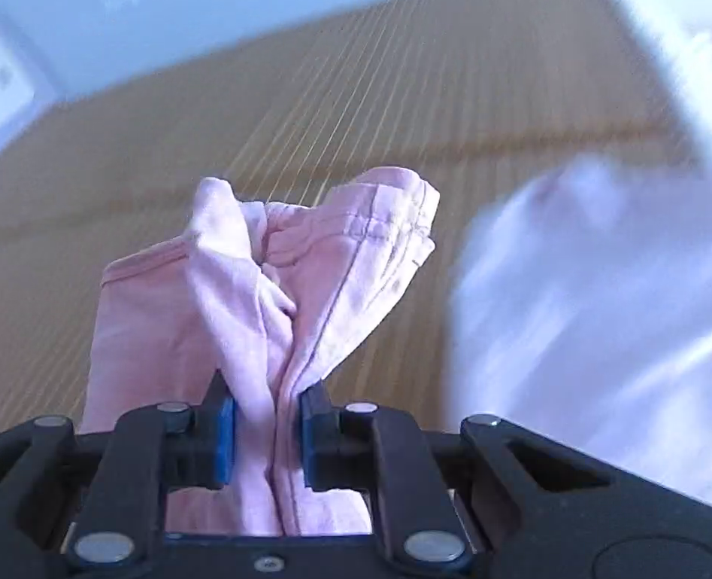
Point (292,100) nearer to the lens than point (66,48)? yes
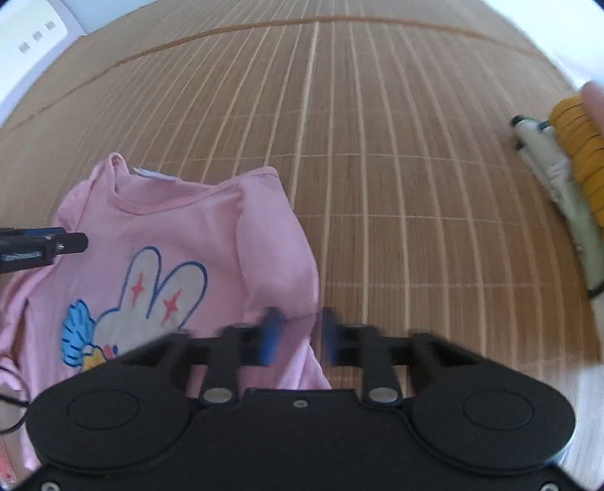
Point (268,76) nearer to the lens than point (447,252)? no
